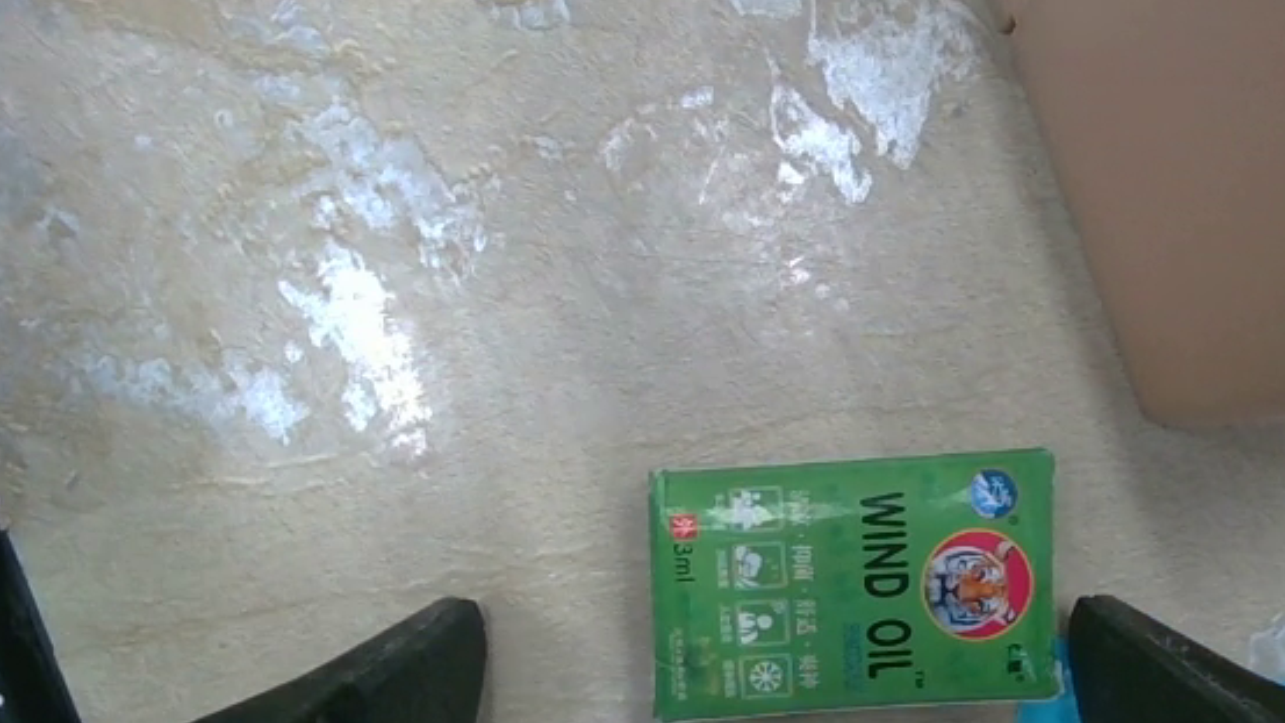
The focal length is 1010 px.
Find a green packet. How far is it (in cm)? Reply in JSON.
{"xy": [851, 575], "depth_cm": 13.6}
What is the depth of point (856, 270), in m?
0.153
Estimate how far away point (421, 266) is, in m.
0.152
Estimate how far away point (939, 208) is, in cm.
15.2
